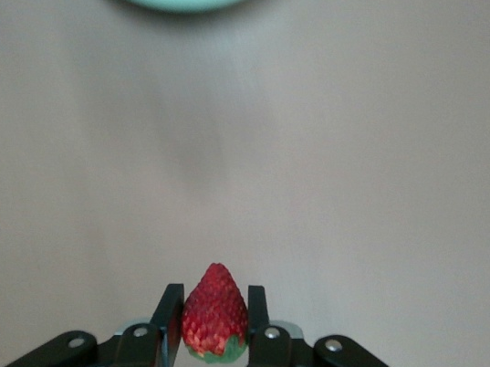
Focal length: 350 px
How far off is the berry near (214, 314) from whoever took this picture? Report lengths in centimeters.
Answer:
13.3 centimeters.
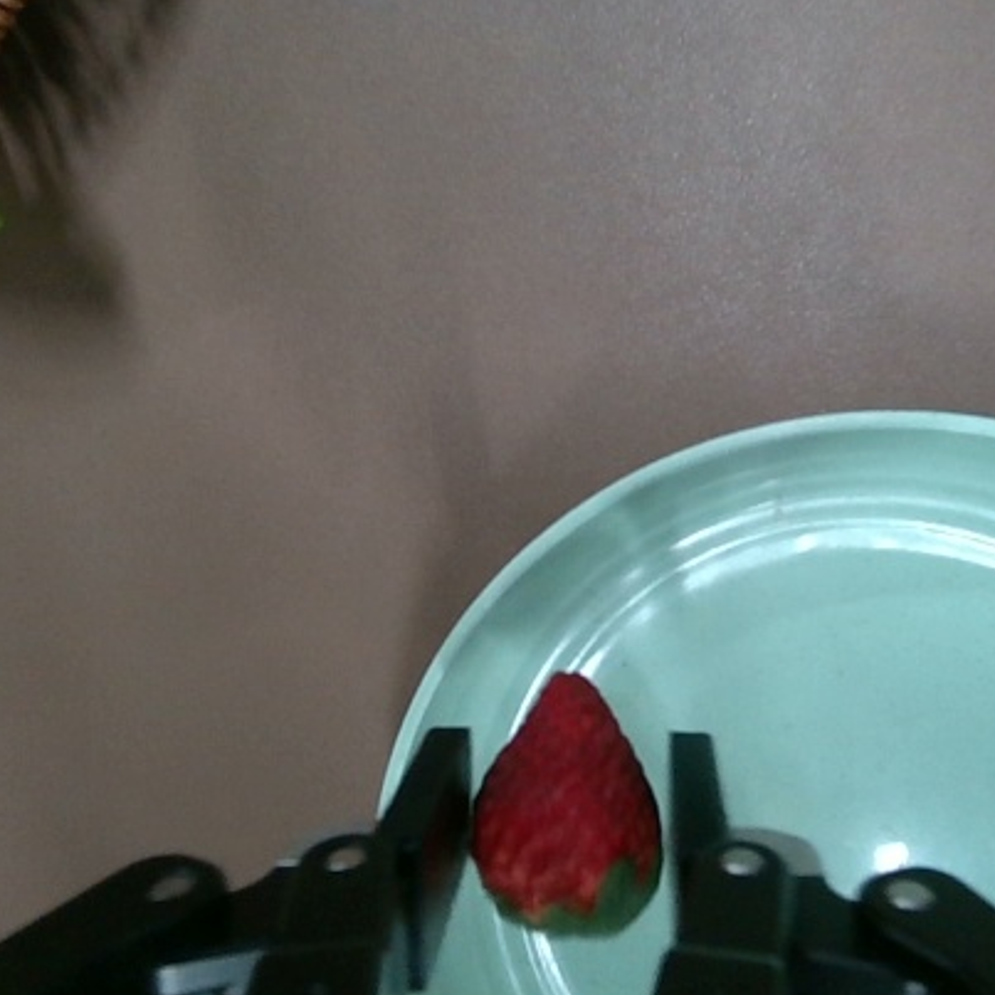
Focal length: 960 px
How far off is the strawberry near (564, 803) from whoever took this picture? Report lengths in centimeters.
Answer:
13.6 centimeters.
